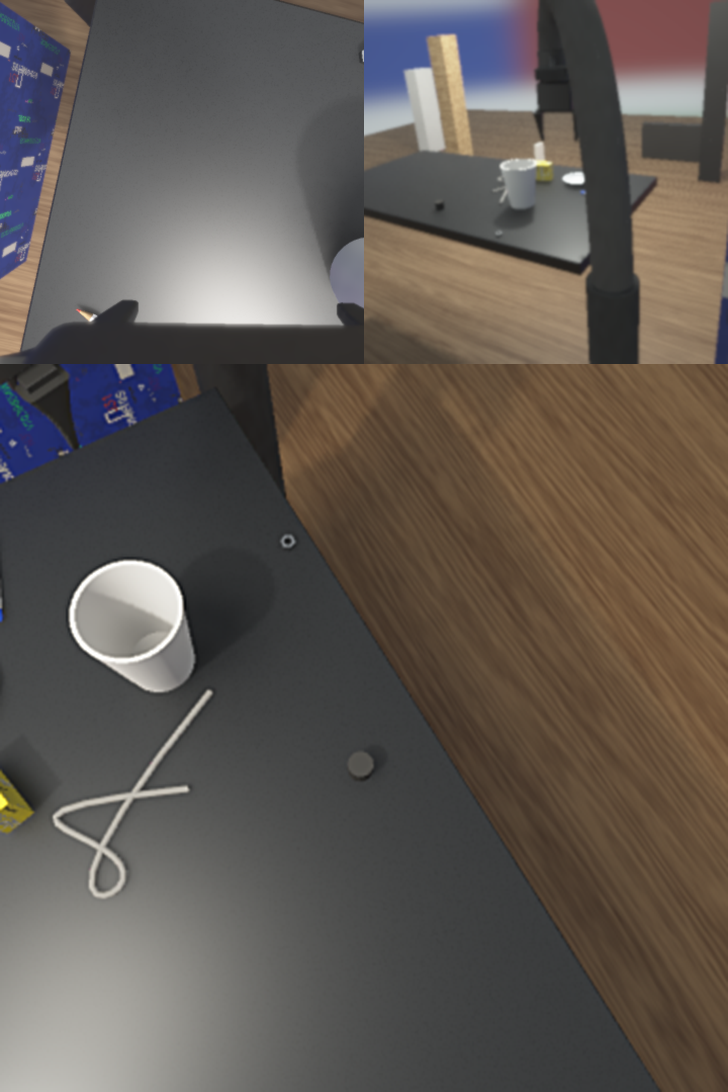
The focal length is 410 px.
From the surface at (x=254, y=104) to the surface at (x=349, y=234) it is 5.2 inches.
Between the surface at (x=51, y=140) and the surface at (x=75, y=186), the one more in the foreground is the surface at (x=75, y=186).
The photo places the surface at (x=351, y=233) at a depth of 12.7 inches.
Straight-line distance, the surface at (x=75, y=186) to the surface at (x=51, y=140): 28.2 inches.
